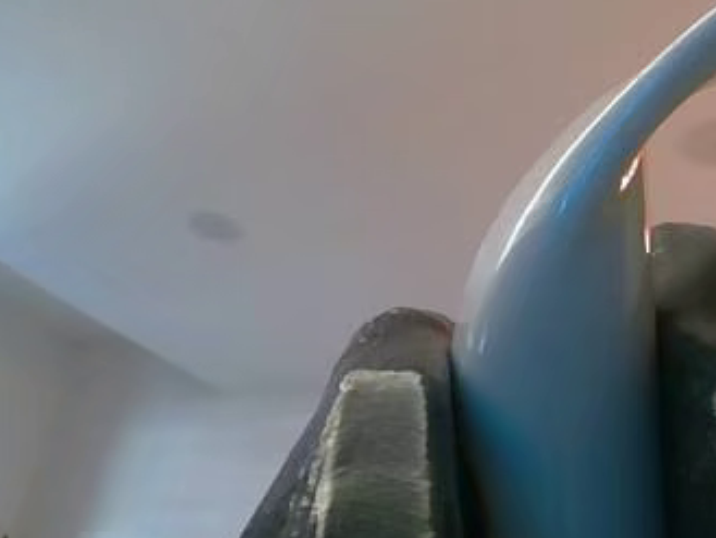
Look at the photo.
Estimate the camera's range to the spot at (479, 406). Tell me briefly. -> 3.0 inches.
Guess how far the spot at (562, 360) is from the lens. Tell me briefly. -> Estimated at 2.9 inches.
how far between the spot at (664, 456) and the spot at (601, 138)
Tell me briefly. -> They're about 1.1 inches apart.
